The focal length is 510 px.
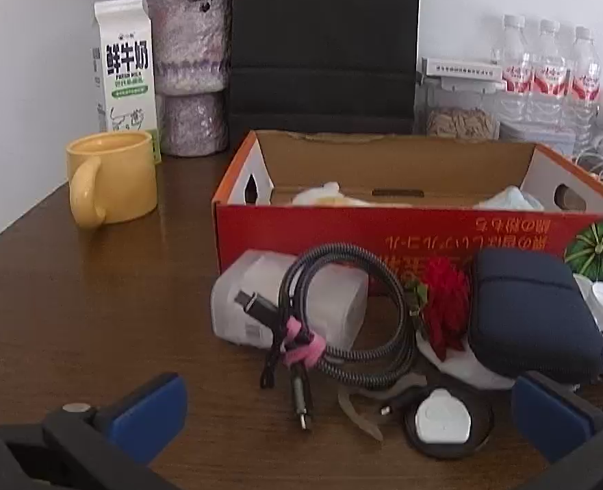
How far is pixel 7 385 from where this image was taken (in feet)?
0.894

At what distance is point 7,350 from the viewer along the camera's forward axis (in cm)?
30.5

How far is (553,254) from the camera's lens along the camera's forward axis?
1.055 ft

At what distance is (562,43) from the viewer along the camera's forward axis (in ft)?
2.275

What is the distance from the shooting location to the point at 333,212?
0.340 meters

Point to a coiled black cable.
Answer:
(346, 320)

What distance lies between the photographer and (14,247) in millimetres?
453

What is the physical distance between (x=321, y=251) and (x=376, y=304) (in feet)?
0.271

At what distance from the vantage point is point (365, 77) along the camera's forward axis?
25.97 inches

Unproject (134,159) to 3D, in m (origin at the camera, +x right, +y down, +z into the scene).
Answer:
(-0.169, -0.085, 0.491)

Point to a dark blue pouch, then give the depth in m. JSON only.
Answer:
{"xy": [534, 320], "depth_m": 0.236}

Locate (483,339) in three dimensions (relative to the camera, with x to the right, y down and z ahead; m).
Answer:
(0.086, 0.045, 0.229)

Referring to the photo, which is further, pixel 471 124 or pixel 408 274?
pixel 471 124

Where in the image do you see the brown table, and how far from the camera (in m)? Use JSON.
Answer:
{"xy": [11, 340], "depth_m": 0.314}

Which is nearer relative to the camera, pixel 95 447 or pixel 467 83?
pixel 95 447

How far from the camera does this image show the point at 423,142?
0.542 metres

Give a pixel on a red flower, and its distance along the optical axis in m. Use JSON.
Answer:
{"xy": [445, 303], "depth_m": 0.276}

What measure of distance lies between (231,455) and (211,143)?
0.562m

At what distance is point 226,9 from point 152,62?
0.414 feet

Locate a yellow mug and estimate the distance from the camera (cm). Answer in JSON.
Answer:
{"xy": [113, 186], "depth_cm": 48.4}

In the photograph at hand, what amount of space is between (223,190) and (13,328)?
189 mm

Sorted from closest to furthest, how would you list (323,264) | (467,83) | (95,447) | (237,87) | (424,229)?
1. (95,447)
2. (323,264)
3. (424,229)
4. (467,83)
5. (237,87)

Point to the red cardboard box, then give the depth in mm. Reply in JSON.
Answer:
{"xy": [421, 241], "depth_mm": 348}
